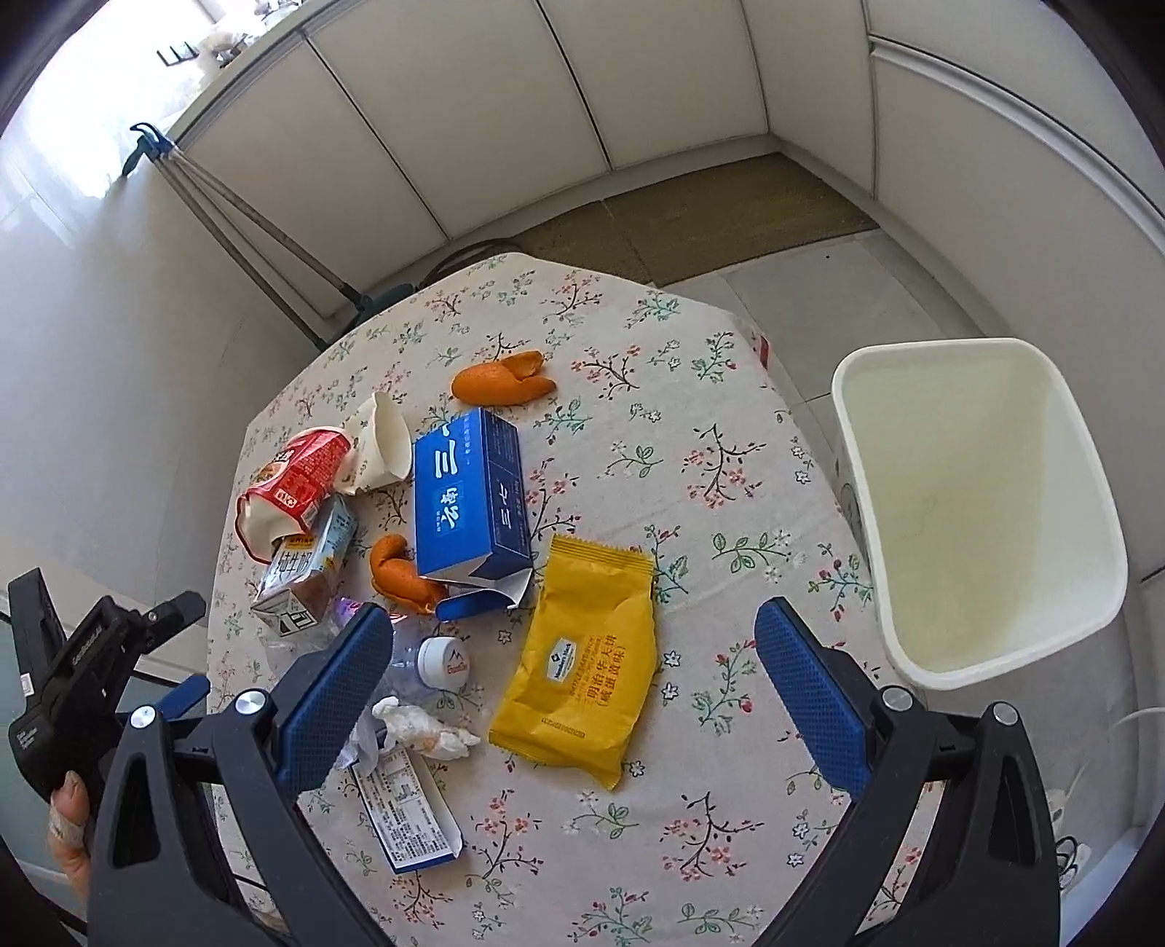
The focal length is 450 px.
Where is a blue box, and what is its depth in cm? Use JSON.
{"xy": [467, 484], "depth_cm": 27.1}
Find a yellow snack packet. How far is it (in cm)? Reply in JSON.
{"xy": [576, 695], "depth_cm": 22.1}
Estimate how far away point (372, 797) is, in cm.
21.9
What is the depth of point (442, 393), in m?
0.374
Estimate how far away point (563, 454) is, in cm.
30.7
